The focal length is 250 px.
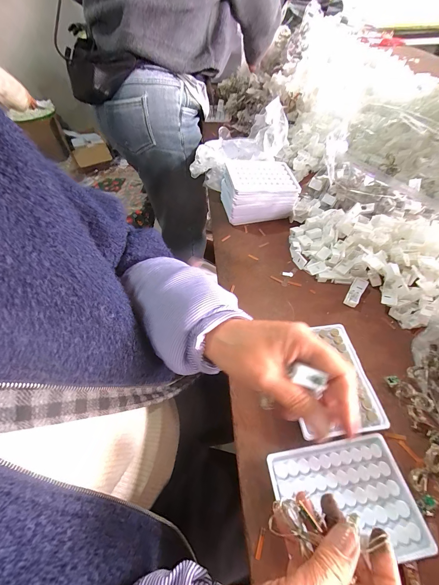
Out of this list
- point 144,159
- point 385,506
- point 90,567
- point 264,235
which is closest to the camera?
point 90,567

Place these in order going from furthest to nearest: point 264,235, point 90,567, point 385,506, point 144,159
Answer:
point 144,159, point 264,235, point 385,506, point 90,567

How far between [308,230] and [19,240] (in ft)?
1.42

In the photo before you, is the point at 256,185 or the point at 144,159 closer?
the point at 256,185

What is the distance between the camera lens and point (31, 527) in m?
0.16

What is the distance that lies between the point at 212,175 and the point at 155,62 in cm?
35.3

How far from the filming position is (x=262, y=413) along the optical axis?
29.3 centimetres

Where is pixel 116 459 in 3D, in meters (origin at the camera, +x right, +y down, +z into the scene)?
(-0.106, 0.171, 0.256)

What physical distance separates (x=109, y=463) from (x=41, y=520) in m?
0.08

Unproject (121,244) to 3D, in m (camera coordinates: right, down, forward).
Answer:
(-0.121, -0.059, 0.307)

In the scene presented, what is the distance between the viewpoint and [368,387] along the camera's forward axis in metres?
0.30

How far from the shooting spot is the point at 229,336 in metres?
0.22

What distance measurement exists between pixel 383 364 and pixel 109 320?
347mm

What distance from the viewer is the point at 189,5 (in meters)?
0.60

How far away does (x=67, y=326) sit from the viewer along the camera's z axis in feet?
0.66

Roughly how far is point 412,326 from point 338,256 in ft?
0.48

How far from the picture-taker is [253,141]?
1.970 feet

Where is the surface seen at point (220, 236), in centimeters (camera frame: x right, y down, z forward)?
(0.1, -10.9, 48.9)

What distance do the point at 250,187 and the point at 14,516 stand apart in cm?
48.4

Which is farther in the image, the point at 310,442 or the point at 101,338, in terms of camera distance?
the point at 310,442

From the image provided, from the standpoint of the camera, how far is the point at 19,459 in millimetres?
175

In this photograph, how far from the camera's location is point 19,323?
0.18 meters

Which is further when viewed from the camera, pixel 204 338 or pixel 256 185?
pixel 256 185
